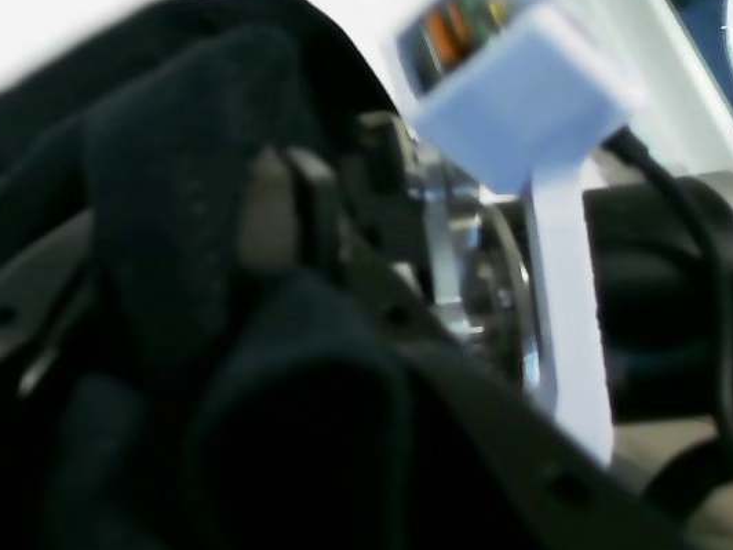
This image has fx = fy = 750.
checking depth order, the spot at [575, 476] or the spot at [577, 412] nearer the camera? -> the spot at [575, 476]
